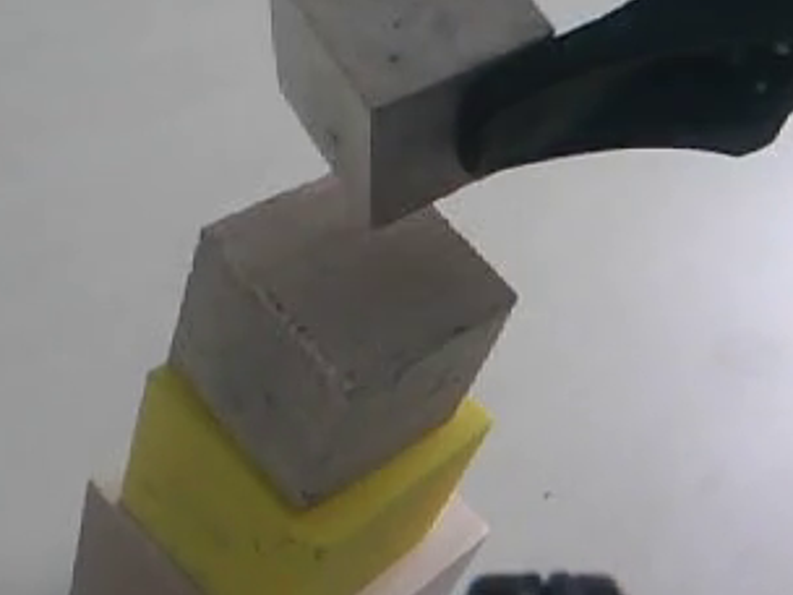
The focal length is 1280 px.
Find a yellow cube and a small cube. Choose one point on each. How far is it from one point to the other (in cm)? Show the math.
Yellow cube: pixel (277, 567), depth ~ 29.9 cm
Small cube: pixel (329, 340), depth ~ 25.9 cm
Offset in the image plane ~ 5.6 cm
Depth offset = 29.9 - 25.9 = 4.0 cm
Distance = sqrt(offset in the image plane**2 + depth offset**2) = sqrt(5.6**2 + 4.0**2) = 6.9 cm
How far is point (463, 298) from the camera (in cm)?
27.7
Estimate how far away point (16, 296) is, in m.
0.46
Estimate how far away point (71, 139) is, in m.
0.51
